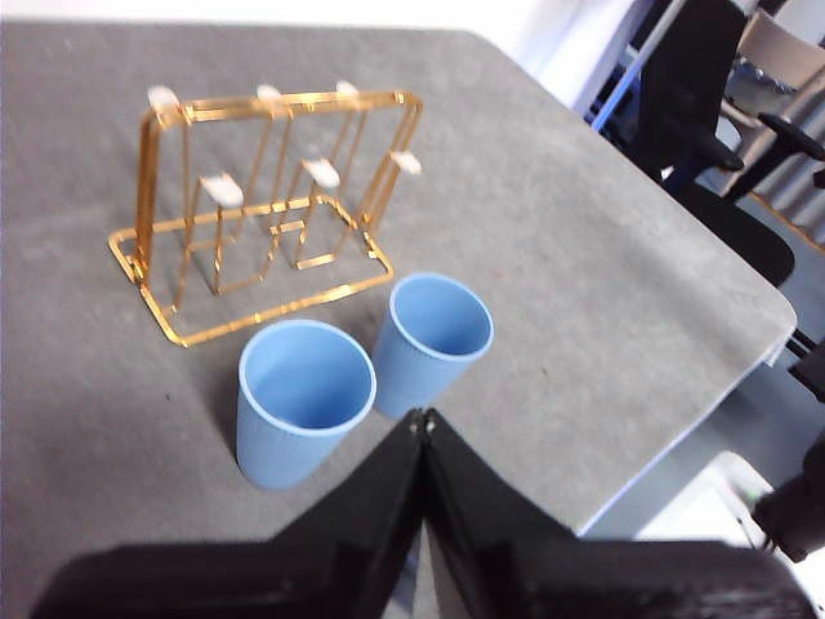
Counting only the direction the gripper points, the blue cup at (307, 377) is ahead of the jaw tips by 10.0in.
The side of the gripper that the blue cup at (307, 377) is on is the left.
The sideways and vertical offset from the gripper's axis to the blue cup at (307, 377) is 3.2in left and 4.6in down.
